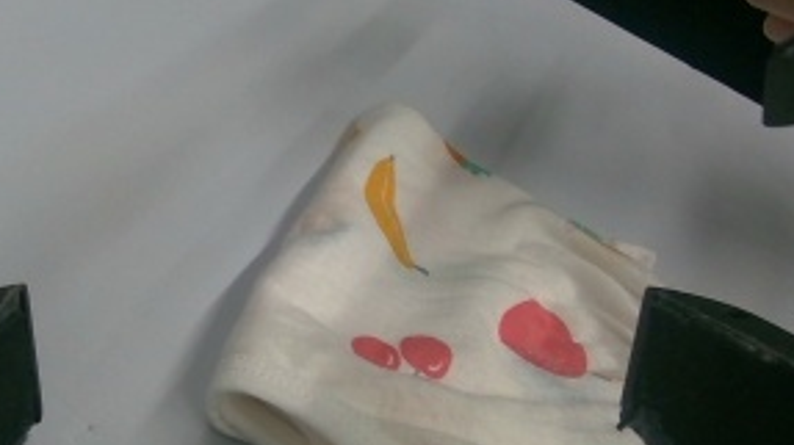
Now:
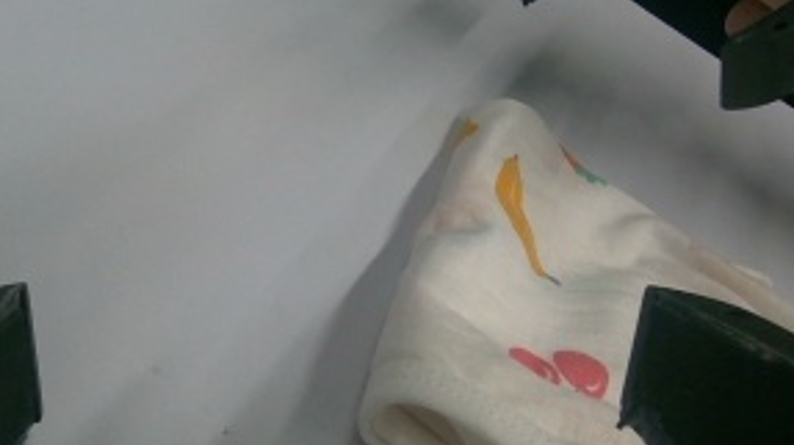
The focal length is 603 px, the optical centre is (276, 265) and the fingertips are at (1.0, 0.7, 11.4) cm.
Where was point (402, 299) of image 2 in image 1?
[253, 299]
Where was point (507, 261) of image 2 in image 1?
[366, 256]
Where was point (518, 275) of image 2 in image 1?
[379, 268]
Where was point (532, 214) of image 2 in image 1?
[405, 210]
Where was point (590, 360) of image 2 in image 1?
[437, 343]
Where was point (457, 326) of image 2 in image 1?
[295, 320]
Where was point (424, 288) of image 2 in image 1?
[270, 288]
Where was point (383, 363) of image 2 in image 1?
[223, 357]
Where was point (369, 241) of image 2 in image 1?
[249, 246]
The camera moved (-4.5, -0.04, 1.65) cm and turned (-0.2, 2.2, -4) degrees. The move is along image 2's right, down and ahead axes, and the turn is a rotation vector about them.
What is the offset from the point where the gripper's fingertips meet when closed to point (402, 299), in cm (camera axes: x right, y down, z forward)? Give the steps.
Same point in image 1: (253, 299)
Lens distortion: small
Corrected for the turn = (253, 299) rotated by (0.2, -2.2, 4) degrees = (228, 294)
Parallax in x = 228 − 402 = -174 px
Pixels from centre = 228 − 276 = -48 px
Depth = (focal length × move right − pixels from centre × move ahead) ÷ parallax = (603 × (-4.5) − (-48) × 1.65) ÷ (-174) = (-2713.5 − (-79.2)) ÷ (-174) = -2634.3 ÷ (-174) = 15.1 cm
Right of the camera = (x − centre x) × depth ÷ focal length = (402 − 276) × 15.1 ÷ 603 = 3.2 cm
Down from the camera = (y − centre y) × depth ÷ focal length = (299 − 265) × 15.1 ÷ 603 = 0.9 cm
Offset = (right, down, depth) − fingertips = (3.2, 0.9, 15.1) − (1.0, 0.7, 11.4) = (2.2, 0.2, 3.7) cm
If I closed now, would that point be between the fingertips? no
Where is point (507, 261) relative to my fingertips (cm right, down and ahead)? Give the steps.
Same point in image 1: (366, 256)
Lens distortion: small
Corrected for the turn = (366, 256) rotated by (0.2, -2.2, 4) degrees = (343, 259)
Parallax in x = 343 − 507 = -164 px
Pixels from centre = 343 − 276 = 67 px
Depth = (focal length × move right − pixels from centre × move ahead) ÷ parallax = (603 × (-4.5) − 67 × 1.65) ÷ (-164) = (-2713.5 − 110.55) ÷ (-164) = -2824.05 ÷ (-164) = 17.2 cm
Right of the camera = (x − centre x) × depth ÷ focal length = (507 − 276) × 17.2 ÷ 603 = 6.6 cm
Down from the camera = (y − centre y) × depth ÷ focal length = (261 − 265) × 17.2 ÷ 603 = -0.1 cm
Offset = (right, down, depth) − fingertips = (6.6, -0.1, 17.2) − (1.0, 0.7, 11.4) = (5.6, -0.8, 5.8) cm
If I closed now, would that point be between the fingertips? no
